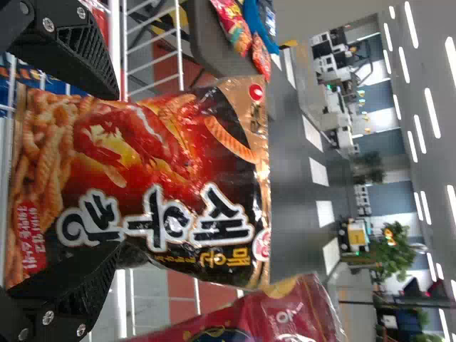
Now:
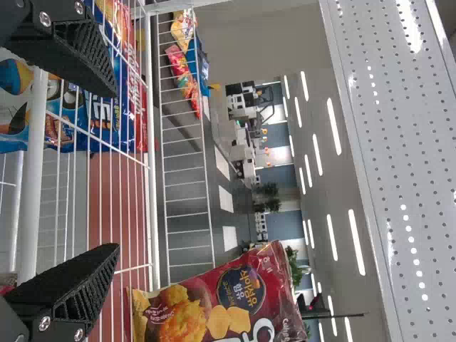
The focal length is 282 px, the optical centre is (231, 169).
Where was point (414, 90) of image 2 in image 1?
out of view
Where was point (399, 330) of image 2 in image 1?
out of view
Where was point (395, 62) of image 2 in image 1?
out of view
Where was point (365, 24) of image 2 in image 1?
out of view
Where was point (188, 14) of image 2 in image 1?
out of view
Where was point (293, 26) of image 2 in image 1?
out of view
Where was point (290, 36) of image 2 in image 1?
out of view
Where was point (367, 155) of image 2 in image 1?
out of view
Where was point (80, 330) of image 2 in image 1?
on the gripper
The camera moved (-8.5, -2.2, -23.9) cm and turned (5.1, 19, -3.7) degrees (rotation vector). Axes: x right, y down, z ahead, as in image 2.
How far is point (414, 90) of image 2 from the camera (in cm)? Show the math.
Match in image 1: out of view, so can't triangulate
Estimated depth ≈ 41.7 cm
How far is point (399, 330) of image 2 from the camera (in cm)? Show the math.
Match in image 1: out of view, so can't triangulate
Estimated depth ≈ 38.4 cm
